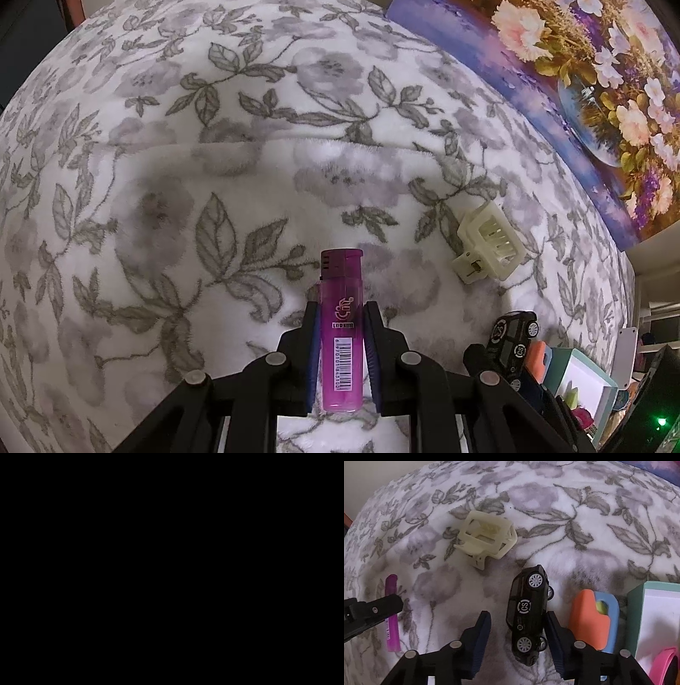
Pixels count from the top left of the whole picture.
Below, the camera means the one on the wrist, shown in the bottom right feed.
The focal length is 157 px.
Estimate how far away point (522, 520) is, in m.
0.168
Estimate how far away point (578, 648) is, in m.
0.070
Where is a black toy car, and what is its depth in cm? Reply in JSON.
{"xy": [530, 613], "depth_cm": 10.0}
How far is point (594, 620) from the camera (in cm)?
10.0
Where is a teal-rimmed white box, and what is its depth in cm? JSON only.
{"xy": [638, 595], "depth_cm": 9.3}
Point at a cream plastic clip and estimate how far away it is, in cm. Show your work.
Location: (486, 537)
Edge pixels: (467, 554), (503, 517)
Size in pixels = sqrt((503 - 467)^2 + (554 - 517)^2) = 52 px
Real size ≈ 4.7 cm
Depth = focal length * real size / size in pixels = 157 * 4.7 / 52 = 14.2 cm
